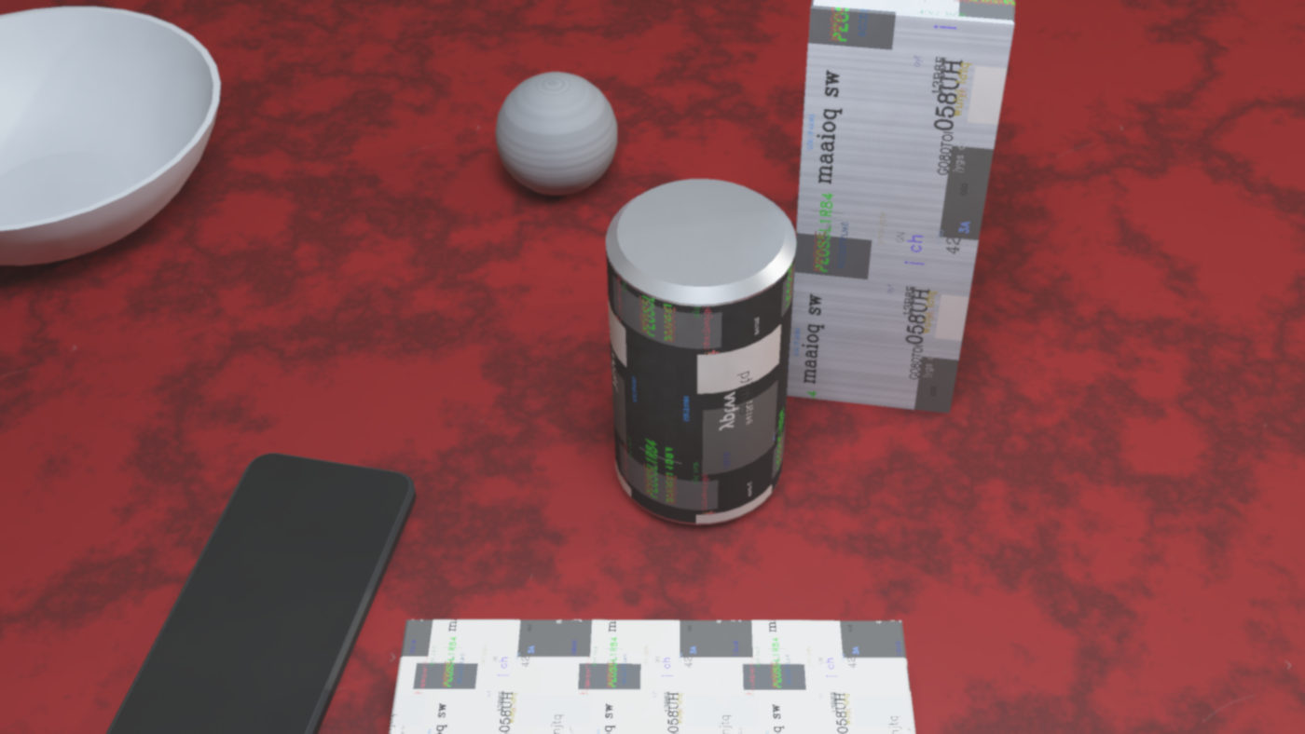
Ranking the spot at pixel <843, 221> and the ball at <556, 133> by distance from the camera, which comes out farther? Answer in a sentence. Comparing the ball at <556, 133> and the spot at pixel <843, 221>, the more distant object is the ball at <556, 133>.
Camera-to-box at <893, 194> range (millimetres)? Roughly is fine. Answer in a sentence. The z-distance from the camera to the box at <893, 194> is 591 mm.
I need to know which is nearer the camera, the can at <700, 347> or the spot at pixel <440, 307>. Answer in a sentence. Of the can at <700, 347> and the spot at pixel <440, 307>, the camera is closer to the can at <700, 347>.
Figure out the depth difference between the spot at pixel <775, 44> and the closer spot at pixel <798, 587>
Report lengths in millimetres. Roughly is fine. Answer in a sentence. The distance from the camera to the spot at pixel <775, 44> minus the distance to the spot at pixel <798, 587> comes out to 256 mm.
